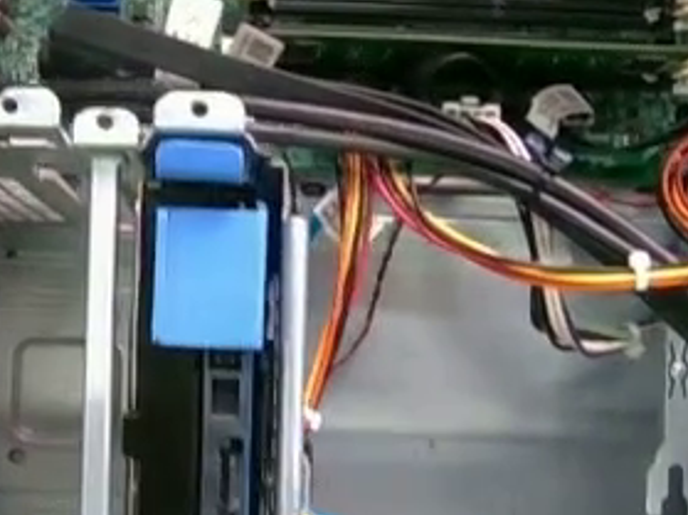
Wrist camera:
> Distance of the surface at column 255, row 328 from the lens in cm? No need to be exact. Leave out the unit.
18
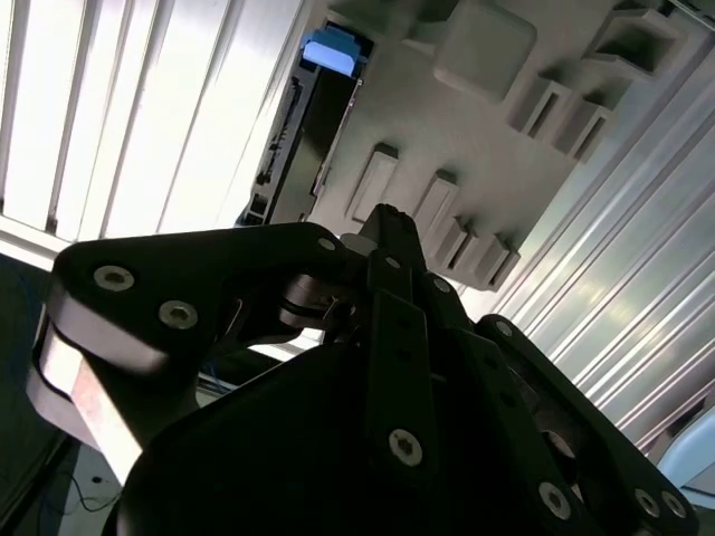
> Distance of the surface at column 688, row 405 from the lens in cm? No need to be exact. Leave out the unit.
43
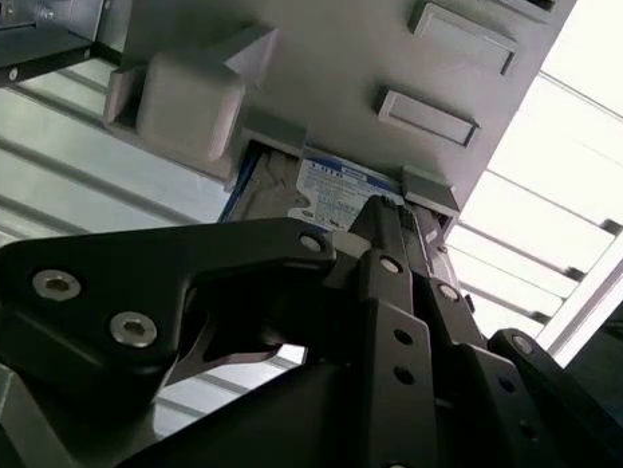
> Distance of the surface at column 189, row 250 from the lens in cm? No need to be exact. Leave out the unit.
10
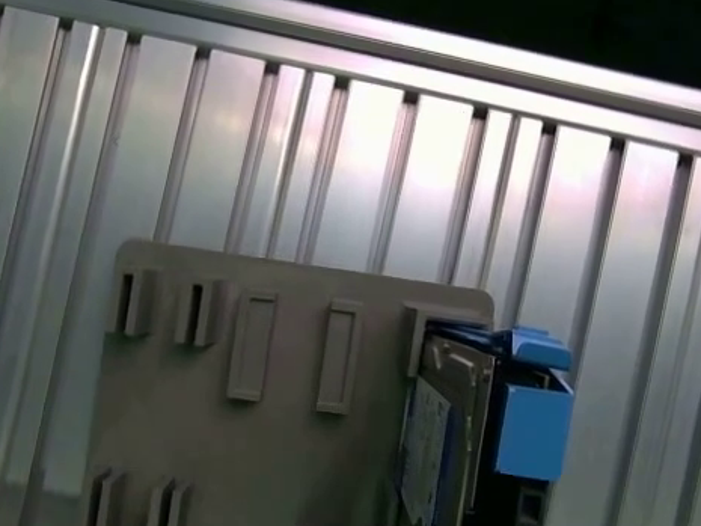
> Distance of the surface at column 389, row 169 from the lens in cm? No need to be exact. Leave out the unit.
34
